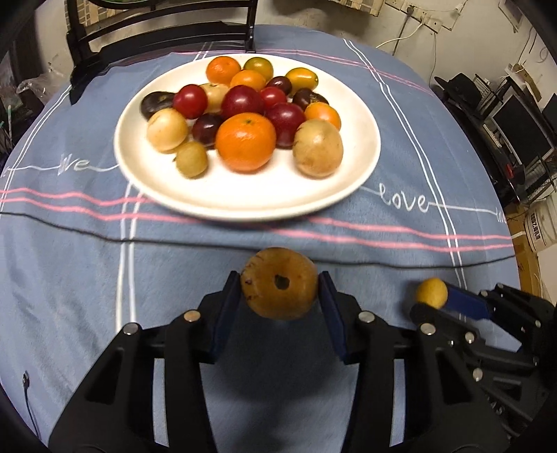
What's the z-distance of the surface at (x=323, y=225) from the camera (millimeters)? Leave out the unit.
164

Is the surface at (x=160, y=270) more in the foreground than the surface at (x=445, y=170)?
yes

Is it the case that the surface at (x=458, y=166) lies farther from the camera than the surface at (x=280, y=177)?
yes

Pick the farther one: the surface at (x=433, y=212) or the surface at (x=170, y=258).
surface at (x=433, y=212)

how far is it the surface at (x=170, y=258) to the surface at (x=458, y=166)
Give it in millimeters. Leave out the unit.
372

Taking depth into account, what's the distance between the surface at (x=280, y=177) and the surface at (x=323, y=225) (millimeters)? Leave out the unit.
52

